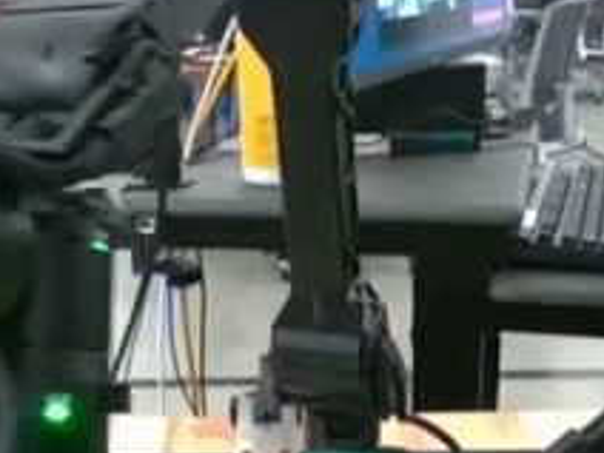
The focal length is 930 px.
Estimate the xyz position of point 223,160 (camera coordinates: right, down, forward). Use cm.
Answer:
(-10.5, -8.3, 121.1)

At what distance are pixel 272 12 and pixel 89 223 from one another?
27.8 centimetres

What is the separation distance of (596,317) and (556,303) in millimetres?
41

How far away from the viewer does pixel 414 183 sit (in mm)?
1099

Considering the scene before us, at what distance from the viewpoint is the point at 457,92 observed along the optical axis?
124.8cm

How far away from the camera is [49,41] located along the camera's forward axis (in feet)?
1.046

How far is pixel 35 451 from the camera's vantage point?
0.261 meters

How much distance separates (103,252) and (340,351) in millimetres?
339

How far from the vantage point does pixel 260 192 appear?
1.078 meters

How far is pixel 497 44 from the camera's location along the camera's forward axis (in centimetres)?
144.1

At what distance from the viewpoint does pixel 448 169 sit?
1158mm

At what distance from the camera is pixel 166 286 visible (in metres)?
1.265

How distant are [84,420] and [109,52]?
124 millimetres

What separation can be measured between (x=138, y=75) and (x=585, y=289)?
738 mm

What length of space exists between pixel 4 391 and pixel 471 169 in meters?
0.941

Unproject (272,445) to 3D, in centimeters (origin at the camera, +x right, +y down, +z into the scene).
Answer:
(-2.5, 17.5, 72.6)

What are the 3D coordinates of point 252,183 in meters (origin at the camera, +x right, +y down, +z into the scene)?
(-0.062, -0.049, 1.109)

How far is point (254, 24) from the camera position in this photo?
21.90 inches
